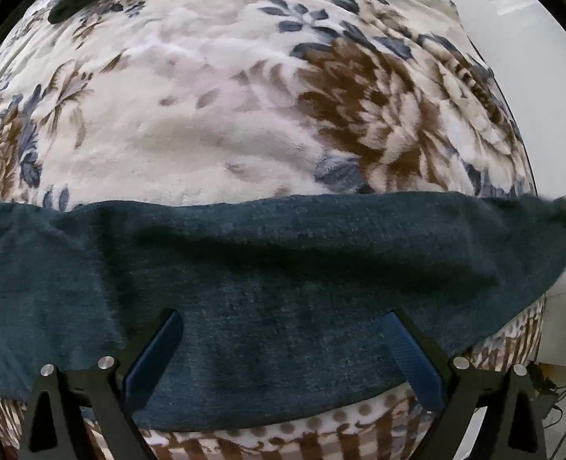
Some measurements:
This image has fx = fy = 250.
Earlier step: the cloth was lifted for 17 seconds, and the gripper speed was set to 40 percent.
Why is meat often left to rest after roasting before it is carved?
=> So it keeps its juices
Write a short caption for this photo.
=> Two black grippers reach toward a dark cloth lying on a floral-patterned fabric.
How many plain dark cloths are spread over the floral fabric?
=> One
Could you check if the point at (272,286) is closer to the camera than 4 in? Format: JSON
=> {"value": false}
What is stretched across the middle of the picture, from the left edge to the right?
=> A dark blue-green cloth
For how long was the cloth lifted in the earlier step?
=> 17 seconds
